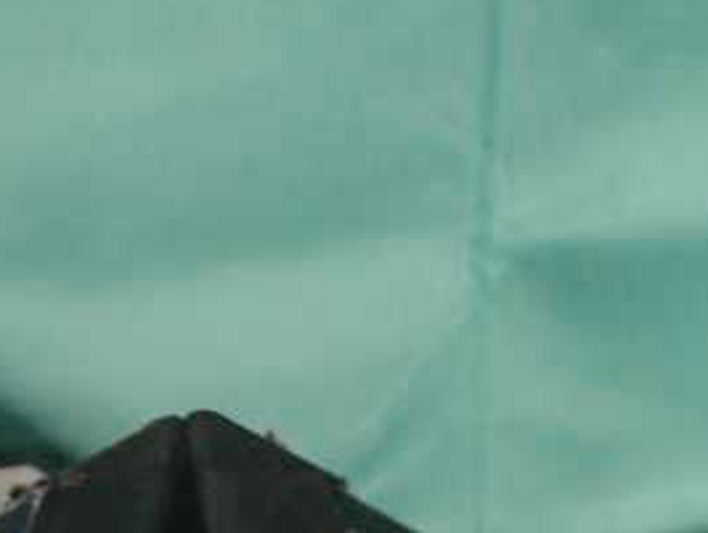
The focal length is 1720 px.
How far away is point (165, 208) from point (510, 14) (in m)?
0.084

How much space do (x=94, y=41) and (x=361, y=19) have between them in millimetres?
57

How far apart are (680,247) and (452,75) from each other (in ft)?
0.235

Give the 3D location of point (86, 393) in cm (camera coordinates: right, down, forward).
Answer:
(-6.0, 2.9, 38.6)

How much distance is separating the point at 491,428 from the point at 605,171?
0.067m

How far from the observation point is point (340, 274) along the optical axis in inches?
15.39

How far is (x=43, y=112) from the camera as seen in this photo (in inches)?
14.19

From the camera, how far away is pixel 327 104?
0.375 meters

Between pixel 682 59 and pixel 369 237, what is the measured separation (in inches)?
3.08

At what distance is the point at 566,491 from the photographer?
16.81 inches

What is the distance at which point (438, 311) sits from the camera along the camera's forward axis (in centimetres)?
40.0

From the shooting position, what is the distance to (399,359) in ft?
1.320

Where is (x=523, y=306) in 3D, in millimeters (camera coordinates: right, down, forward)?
(39, 9, 405)

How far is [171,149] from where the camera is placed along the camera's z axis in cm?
37.0

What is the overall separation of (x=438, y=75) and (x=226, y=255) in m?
0.060

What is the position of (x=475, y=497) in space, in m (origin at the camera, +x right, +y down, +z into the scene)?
(0.030, 0.056, 0.421)

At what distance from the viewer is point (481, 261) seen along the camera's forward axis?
398 millimetres

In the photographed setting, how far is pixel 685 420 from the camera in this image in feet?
1.402
